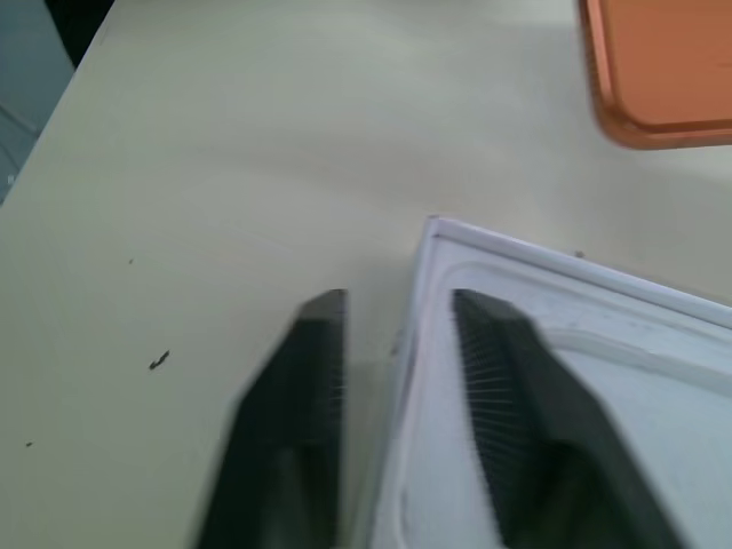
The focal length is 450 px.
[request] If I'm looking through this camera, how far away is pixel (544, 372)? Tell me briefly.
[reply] From the viewpoint of this photo, pixel (544, 372) is 0.07 m away.
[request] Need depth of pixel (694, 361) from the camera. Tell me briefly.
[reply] The depth of pixel (694, 361) is 0.13 m.
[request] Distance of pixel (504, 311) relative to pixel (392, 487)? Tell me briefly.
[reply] The Euclidean distance from pixel (392, 487) to pixel (504, 311) measures 0.04 m.
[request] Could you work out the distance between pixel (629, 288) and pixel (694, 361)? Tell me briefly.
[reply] Pixel (694, 361) lies at a distance from pixel (629, 288) of about 0.03 m.
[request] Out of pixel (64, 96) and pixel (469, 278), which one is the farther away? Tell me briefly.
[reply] Measured from the camera, the farther of pixel (64, 96) and pixel (469, 278) is pixel (64, 96).
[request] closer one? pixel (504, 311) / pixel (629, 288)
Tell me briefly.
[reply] Of pixel (504, 311) and pixel (629, 288), the camera is closer to pixel (504, 311).
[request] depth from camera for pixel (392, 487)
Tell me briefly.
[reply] Measured from the camera, pixel (392, 487) is 0.09 m away.
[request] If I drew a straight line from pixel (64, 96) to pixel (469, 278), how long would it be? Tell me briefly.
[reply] Straight-line distance, pixel (64, 96) to pixel (469, 278): 0.15 m.
